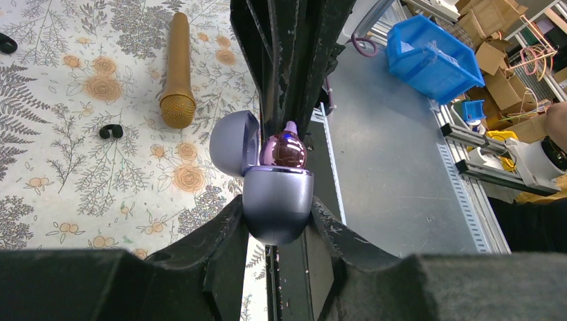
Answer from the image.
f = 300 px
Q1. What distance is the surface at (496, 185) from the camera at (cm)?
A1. 85.1 centimeters

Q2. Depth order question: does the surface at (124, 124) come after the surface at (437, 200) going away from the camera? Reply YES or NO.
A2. NO

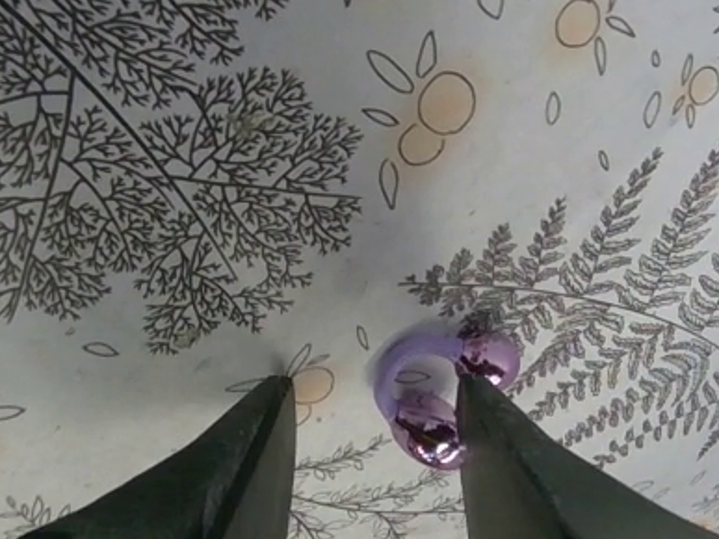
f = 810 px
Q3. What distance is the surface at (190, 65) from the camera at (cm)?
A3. 10.7 centimeters

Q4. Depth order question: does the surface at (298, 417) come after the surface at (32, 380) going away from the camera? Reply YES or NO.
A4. YES

